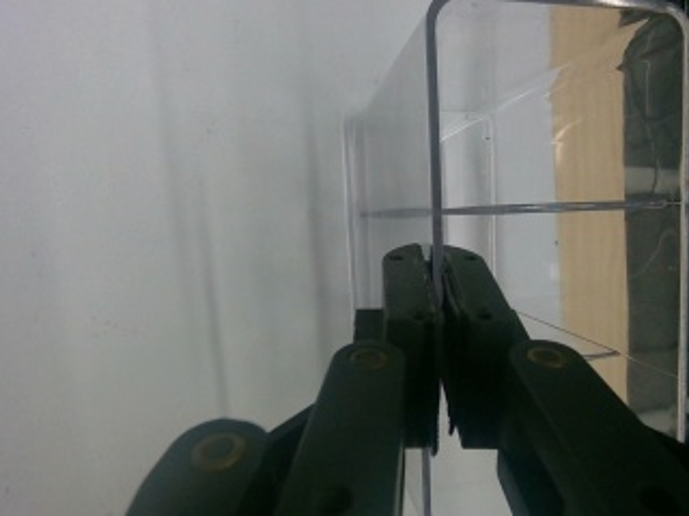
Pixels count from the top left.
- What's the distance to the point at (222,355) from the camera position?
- approximately 0.176 meters
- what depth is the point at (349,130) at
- approximately 0.193 meters
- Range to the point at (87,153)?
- approximately 0.155 meters
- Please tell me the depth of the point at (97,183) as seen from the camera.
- approximately 0.156 meters
